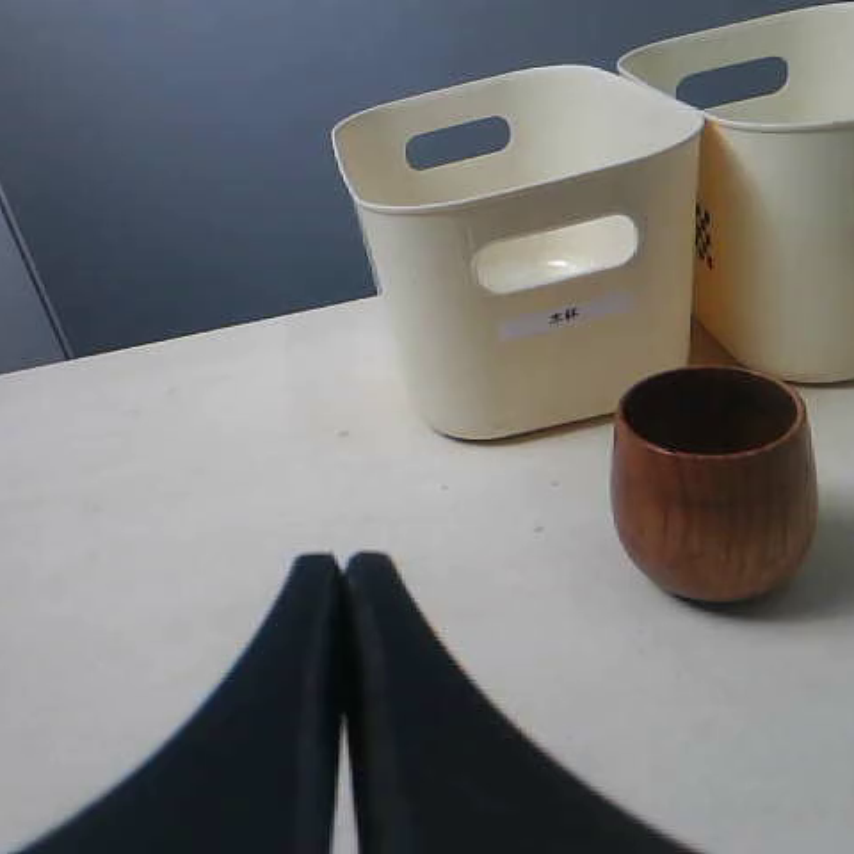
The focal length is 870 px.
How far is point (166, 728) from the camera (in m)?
0.375
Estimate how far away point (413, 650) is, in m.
0.090
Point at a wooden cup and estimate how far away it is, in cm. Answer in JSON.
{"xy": [708, 483], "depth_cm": 33.0}
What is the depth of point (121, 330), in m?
1.111
